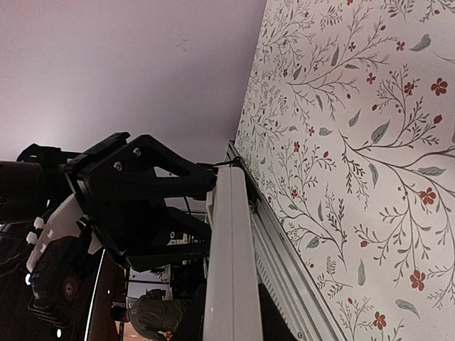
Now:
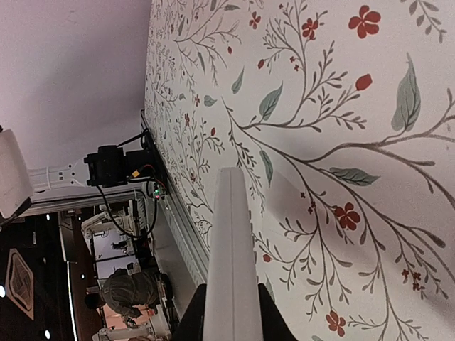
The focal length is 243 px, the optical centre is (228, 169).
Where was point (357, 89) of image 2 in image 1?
[434, 122]
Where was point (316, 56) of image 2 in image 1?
[412, 104]
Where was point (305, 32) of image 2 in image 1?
[406, 90]
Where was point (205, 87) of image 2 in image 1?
[321, 121]
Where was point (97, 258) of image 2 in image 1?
[131, 277]
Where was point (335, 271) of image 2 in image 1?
[419, 236]
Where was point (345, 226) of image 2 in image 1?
[426, 203]
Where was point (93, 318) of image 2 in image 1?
[108, 330]
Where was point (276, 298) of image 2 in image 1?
[366, 276]
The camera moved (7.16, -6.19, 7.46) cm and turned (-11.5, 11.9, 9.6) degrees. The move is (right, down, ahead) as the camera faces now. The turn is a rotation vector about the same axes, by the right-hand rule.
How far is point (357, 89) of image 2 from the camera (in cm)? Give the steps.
In image 1: (434, 122)
Lens distortion: too large to triangulate
Estimated depth ≈ 9.8 cm
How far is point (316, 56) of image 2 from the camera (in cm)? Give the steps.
In image 1: (412, 104)
Lens distortion: too large to triangulate
Estimated depth ≈ 11.6 cm
